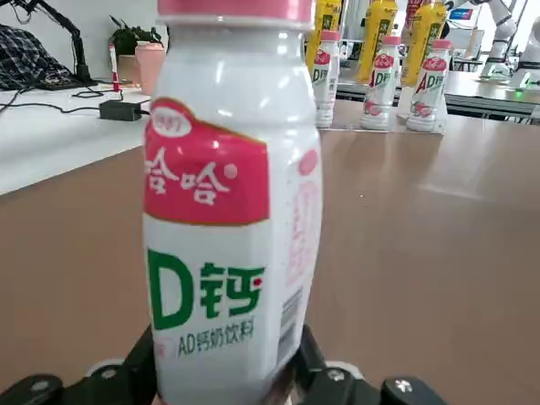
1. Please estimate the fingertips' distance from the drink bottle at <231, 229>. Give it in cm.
about 9.0 centimetres
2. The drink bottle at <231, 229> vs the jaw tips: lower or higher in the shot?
higher
